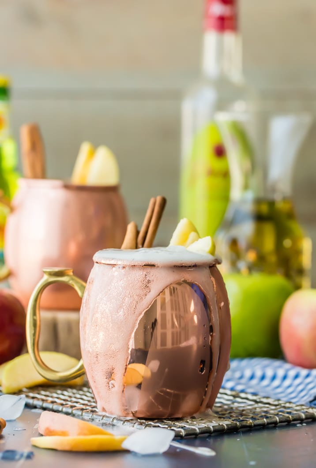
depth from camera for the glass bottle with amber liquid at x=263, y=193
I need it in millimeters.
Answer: around 1149 mm
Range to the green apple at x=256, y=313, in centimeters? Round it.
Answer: around 87 cm
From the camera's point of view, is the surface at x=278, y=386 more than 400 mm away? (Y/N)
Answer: Y
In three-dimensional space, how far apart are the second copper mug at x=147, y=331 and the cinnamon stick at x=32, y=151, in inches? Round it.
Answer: around 11 in
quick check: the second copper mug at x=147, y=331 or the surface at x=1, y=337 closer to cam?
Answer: the second copper mug at x=147, y=331
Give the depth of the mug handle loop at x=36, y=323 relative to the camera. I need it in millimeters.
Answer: around 689 mm
